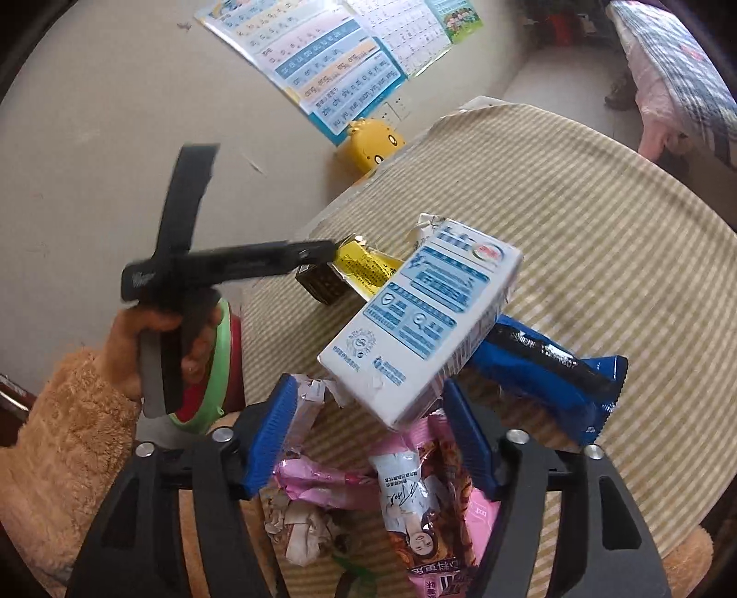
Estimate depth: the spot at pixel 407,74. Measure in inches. I'd say 27.4 in.
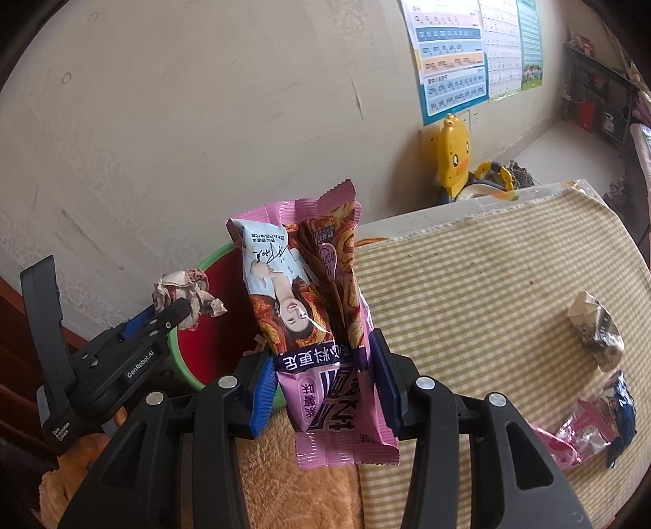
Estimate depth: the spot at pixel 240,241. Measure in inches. I'd say 4.1 in.
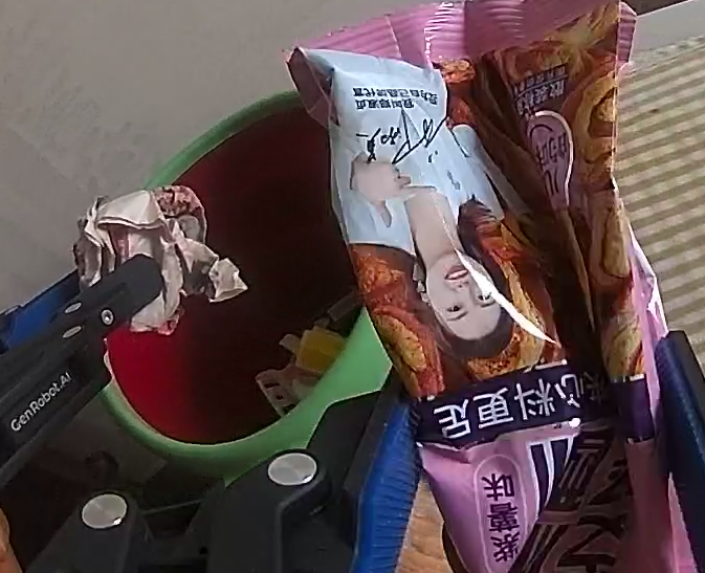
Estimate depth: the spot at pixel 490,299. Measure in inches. I'd say 3.9 in.
